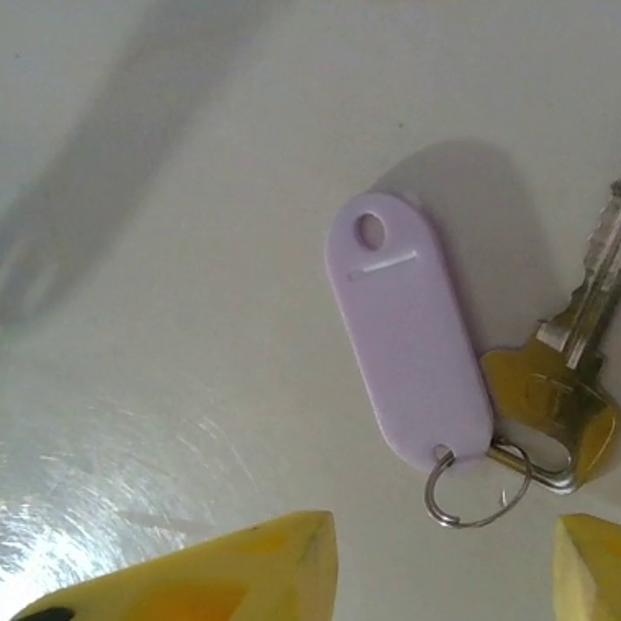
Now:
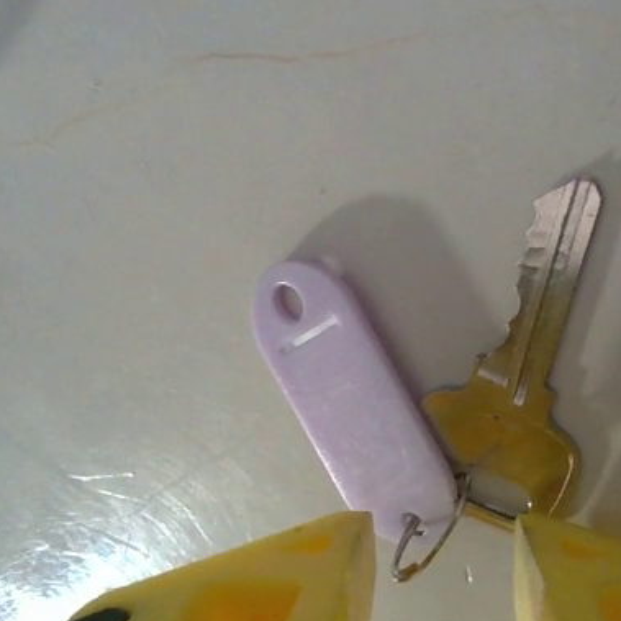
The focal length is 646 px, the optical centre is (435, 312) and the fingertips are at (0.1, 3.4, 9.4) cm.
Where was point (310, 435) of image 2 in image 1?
[360, 364]
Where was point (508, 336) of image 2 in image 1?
[570, 305]
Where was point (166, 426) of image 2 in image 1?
[213, 351]
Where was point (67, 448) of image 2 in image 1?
[107, 372]
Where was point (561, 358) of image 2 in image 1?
[615, 327]
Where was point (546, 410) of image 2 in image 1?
[596, 375]
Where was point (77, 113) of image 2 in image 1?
[160, 39]
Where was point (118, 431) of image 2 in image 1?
[163, 356]
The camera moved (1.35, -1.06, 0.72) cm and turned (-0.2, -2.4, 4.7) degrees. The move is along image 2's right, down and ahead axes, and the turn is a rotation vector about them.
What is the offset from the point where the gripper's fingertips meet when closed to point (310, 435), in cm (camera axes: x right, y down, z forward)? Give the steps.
In image 1: (360, 364)
Lens distortion: small
With the camera's turn undone = (360, 364) rotated by (0.2, 2.4, -4.7) degrees = (392, 366)
Disparity in x = 392 − 310 = 82 px
Pixels from centre = 392 − 435 = -43 px
Depth = (focal length × move right − pixels from centre × move ahead) / disparity = (646 × 1.35 − (-43) × 0.72) / 82 = (872.1 − (-30.96)) / 82 = 903.06 / 82 = 11.0 cm
Right of the camera = (x − centre x) × depth / focal length = (310 − 435) × 11.0 / 646 = -2.1 cm
Down from the camera = (y − centre y) × depth / focal length = (435 − 312) × 11.0 / 646 = 2.1 cm
Offset = (right, down, depth) − fingertips = (-2.1, 2.1, 11.0) − (0.1, 3.4, 9.4) = (-2.2, -1.3, 1.6) cm
Between the fingers? no
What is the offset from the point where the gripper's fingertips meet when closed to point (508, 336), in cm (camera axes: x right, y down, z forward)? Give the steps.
In image 1: (570, 305)
Lens distortion: small
With the camera's turn undone = (570, 305) rotated by (0.2, 2.4, -4.7) degrees = (597, 290)
Disparity in x = 597 − 508 = 89 px
Pixels from centre = 597 − 435 = 162 px
Depth = (focal length × move right − pixels from centre × move ahead) / disparity = (646 × 1.35 − 162 × 0.72) / 89 = (872.1 − 116.64) / 89 = 755.46 / 89 = 8.5 cm
Right of the camera = (x − centre x) × depth / focal length = (508 − 435) × 8.5 / 646 = 1.0 cm
Down from the camera = (y − centre y) × depth / focal length = (336 − 312) × 8.5 / 646 = 0.3 cm
Offset = (right, down, depth) − fingertips = (1.0, 0.3, 8.5) − (0.1, 3.4, 9.4) = (0.9, -3.1, -0.9) cm
Between the fingers? no
